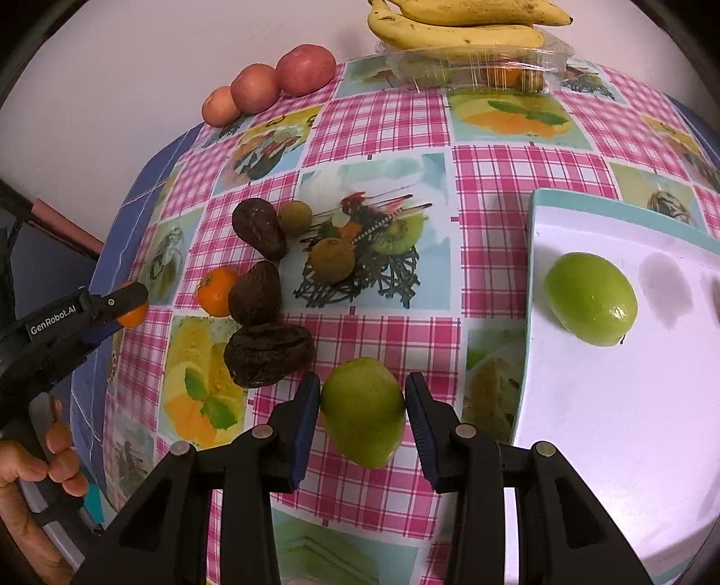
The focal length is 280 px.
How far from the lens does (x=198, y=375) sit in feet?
0.622

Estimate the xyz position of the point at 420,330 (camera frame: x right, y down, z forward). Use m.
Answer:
(0.033, 0.011, 0.144)

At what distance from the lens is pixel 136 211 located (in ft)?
1.233

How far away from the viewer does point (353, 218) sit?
0.593 ft

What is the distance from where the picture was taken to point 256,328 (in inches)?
5.95

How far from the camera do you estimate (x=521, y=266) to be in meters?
0.134

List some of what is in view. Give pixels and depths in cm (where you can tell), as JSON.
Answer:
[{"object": "white tray", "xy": [630, 428]}, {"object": "clear plastic box", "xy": [477, 68]}, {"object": "green fruit", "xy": [362, 423], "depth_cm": 10.0}]

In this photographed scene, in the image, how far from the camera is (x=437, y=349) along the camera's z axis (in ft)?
0.454

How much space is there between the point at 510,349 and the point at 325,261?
11.1cm

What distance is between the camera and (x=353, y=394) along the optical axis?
103 millimetres

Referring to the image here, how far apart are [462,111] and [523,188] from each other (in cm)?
9.4

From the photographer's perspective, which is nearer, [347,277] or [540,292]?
[540,292]

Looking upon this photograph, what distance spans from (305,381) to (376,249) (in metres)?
0.095

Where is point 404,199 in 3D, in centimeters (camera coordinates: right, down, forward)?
(3.0, -7.3, 17.1)

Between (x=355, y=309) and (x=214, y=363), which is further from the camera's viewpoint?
(x=214, y=363)

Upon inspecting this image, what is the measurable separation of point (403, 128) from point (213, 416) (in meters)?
0.266

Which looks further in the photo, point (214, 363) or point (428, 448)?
point (214, 363)

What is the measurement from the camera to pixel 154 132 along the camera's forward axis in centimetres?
40.3
